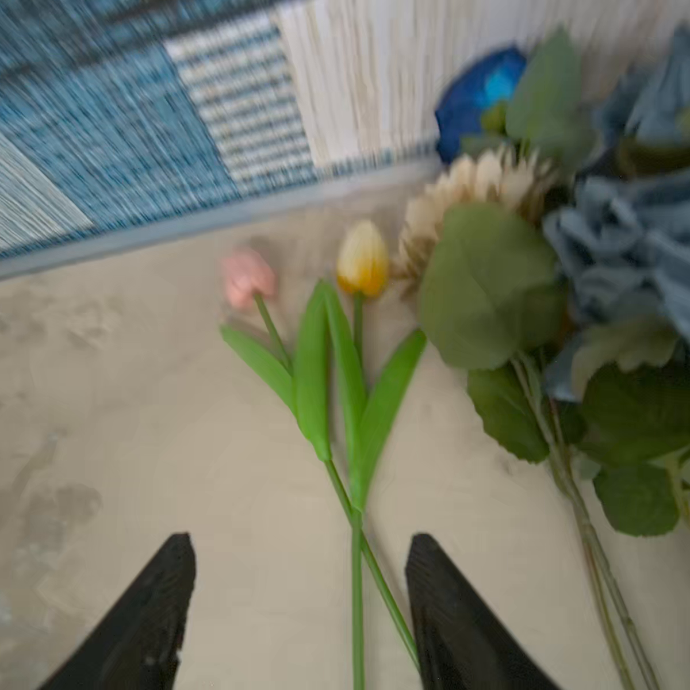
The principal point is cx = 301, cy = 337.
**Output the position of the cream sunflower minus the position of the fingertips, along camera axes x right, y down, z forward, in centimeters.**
(8.2, -11.9, 8.9)

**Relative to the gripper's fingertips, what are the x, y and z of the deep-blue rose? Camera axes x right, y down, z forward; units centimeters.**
(10.7, -18.8, 13.8)

